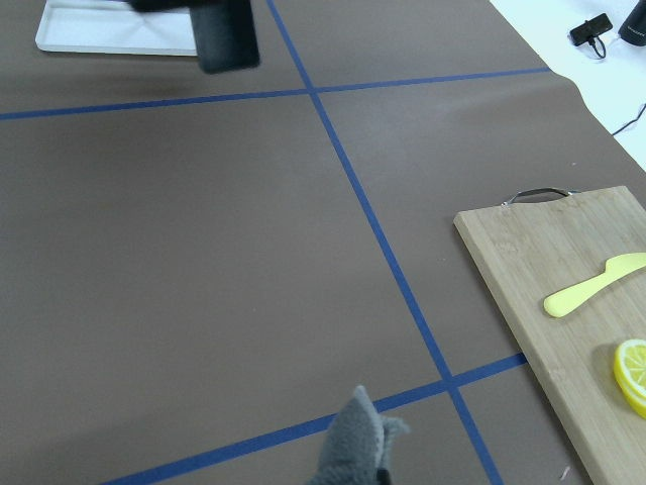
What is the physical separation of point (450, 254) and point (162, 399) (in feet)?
1.007

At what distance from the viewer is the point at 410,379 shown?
402 mm

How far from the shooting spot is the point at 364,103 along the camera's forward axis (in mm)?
609

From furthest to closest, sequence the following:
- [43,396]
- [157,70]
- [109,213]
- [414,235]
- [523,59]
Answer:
[523,59]
[157,70]
[414,235]
[109,213]
[43,396]

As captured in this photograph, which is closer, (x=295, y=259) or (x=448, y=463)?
(x=448, y=463)

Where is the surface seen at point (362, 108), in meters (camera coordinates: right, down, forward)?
(0.050, -0.171, 0.603)

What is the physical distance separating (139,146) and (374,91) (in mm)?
310

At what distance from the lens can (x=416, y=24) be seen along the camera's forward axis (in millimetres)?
743

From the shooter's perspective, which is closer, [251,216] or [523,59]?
[251,216]

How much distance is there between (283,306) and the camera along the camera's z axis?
1.390 ft

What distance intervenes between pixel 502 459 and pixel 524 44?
0.654 m

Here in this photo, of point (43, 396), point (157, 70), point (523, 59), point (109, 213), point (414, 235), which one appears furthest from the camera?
point (523, 59)

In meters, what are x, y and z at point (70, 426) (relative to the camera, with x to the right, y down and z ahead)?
(-0.186, 0.136, 0.340)

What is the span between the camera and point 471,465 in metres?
0.369

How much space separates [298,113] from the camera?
0.577 m

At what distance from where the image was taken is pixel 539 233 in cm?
50.2

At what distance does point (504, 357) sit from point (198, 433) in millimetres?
274

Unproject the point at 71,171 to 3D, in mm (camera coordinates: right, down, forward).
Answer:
(-257, -71, 473)

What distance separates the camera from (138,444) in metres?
0.341

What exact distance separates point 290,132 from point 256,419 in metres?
0.330

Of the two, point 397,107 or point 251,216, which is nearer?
point 251,216

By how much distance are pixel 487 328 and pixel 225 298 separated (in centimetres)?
24.6

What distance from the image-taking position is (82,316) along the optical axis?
1.277ft
